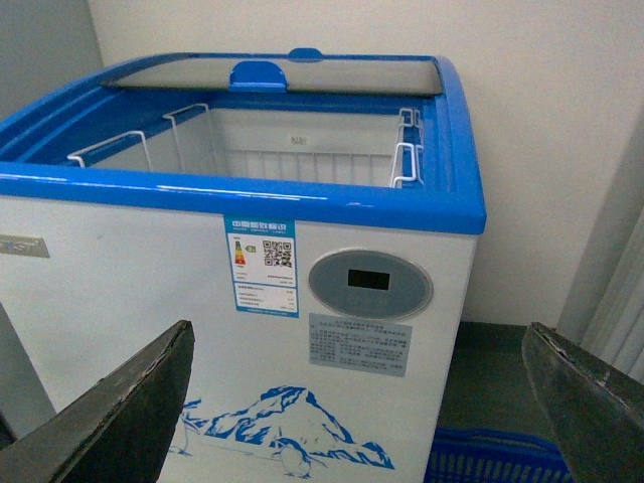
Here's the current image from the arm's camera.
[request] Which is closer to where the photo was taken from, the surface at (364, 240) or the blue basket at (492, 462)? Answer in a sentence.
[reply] Of the two, the surface at (364, 240) and the blue basket at (492, 462), the one nearest the camera is the surface at (364, 240).
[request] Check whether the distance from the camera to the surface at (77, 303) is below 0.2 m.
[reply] Nope
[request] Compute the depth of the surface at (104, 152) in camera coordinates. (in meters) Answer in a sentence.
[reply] From where the picture was taken, the surface at (104, 152) is about 0.579 m away.
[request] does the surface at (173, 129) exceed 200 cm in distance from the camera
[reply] Nope
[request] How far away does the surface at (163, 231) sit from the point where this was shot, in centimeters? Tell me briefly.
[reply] The depth of the surface at (163, 231) is 39.2 cm.
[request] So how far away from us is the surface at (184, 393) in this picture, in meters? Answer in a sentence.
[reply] The distance from the camera to the surface at (184, 393) is 0.096 m.
